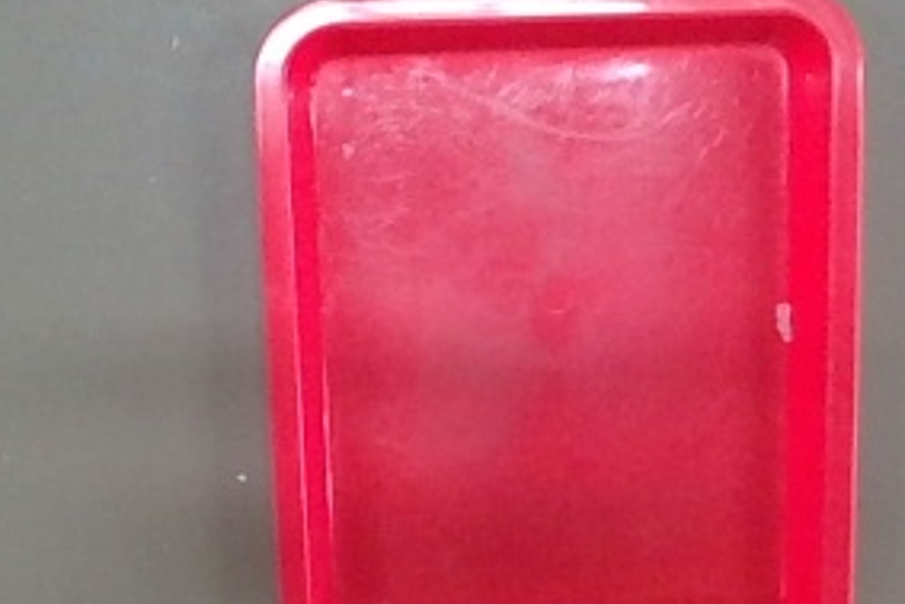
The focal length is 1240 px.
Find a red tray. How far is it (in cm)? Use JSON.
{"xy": [561, 215], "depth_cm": 57.6}
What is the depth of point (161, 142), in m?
0.57
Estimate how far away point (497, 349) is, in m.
0.59
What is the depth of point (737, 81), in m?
0.57
